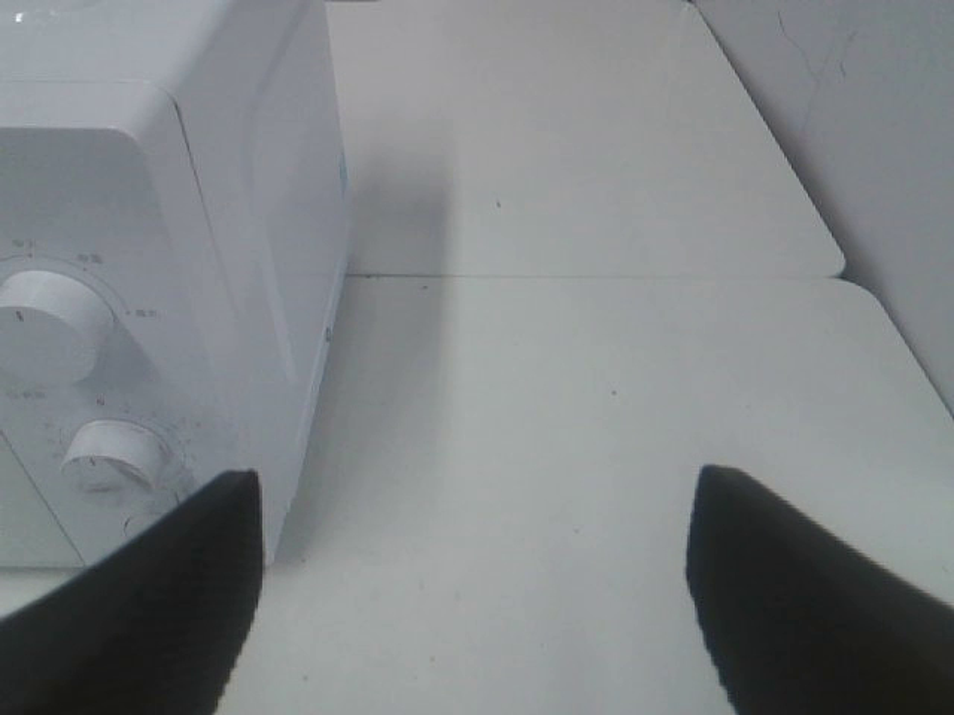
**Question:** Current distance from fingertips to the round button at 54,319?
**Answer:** Distance is 18.3 cm.

